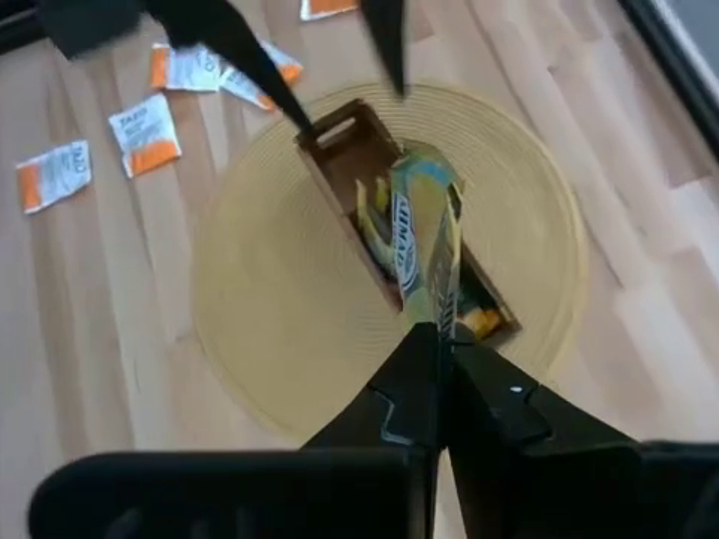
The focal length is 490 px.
straight-line distance the point at (60, 282) to the yellow-green tea sachet located at (426, 232) ... 51.7 cm
the point at (50, 214) vs the yellow-green tea sachet located at (426, 232) nearer ... The yellow-green tea sachet located at (426, 232)
the point at (316, 298) to the point at (50, 214) straight line ... 31.5 cm
